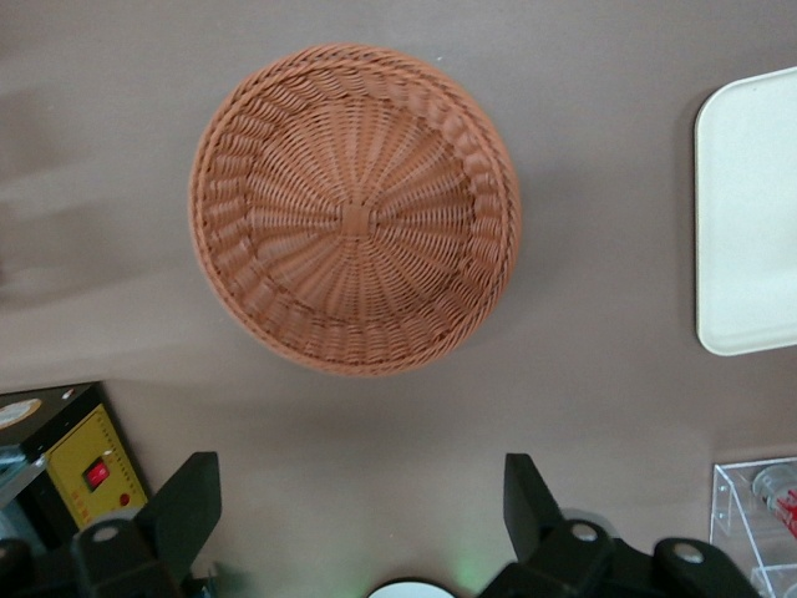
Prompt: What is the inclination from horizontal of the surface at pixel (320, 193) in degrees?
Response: 1

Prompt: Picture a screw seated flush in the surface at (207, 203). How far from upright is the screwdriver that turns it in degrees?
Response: 56

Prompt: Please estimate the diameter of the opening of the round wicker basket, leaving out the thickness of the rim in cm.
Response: 27

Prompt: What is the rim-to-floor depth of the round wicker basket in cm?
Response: 5

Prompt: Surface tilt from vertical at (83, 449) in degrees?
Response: 1

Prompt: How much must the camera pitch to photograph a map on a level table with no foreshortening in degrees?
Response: 22

